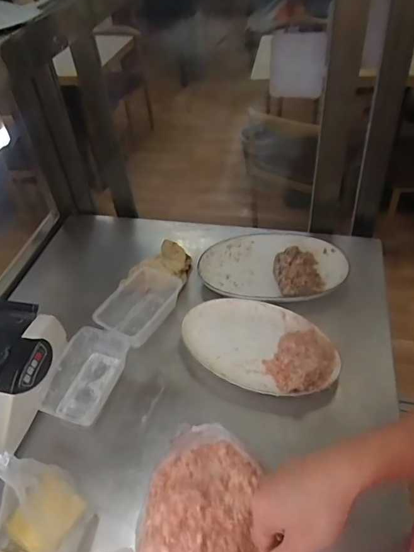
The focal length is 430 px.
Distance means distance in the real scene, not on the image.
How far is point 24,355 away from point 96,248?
1.872ft

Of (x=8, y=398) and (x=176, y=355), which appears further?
(x=176, y=355)

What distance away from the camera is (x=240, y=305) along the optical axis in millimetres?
870

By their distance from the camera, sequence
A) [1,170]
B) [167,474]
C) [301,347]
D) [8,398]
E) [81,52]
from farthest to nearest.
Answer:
1. [1,170]
2. [81,52]
3. [301,347]
4. [8,398]
5. [167,474]

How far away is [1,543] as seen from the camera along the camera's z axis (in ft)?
2.03

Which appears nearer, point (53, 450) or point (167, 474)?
point (167, 474)

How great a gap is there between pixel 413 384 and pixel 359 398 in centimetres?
103.4

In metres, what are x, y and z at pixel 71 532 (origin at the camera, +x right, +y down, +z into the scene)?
(-0.175, 0.329, 0.580)

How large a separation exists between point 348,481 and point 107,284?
1011mm

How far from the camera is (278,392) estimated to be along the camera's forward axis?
0.72 m

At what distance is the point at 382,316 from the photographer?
2.877ft

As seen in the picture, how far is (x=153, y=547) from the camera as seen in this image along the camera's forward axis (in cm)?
53.2

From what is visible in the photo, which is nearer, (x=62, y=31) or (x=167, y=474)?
(x=167, y=474)

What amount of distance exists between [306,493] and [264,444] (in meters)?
0.36

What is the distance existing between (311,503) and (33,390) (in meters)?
0.49

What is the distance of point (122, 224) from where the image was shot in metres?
1.16

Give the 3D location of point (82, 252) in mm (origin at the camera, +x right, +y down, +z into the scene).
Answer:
(-362, -70, 1241)

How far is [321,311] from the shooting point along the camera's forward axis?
2.836 feet

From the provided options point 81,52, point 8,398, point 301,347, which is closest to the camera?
point 8,398

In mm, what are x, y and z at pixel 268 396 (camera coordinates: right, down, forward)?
(101, 199, 736)

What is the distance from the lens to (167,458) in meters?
0.61

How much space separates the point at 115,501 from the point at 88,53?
0.81 metres

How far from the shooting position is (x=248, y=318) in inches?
34.06
